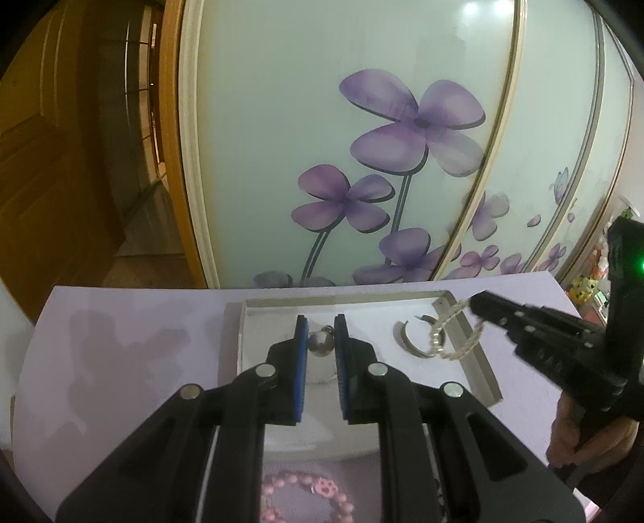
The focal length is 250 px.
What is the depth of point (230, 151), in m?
0.50
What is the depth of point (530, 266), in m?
1.10
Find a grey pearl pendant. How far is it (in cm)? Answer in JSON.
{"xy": [320, 344], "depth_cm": 12.3}
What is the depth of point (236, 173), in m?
0.54
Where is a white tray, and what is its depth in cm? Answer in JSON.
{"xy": [374, 316], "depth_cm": 32.1}
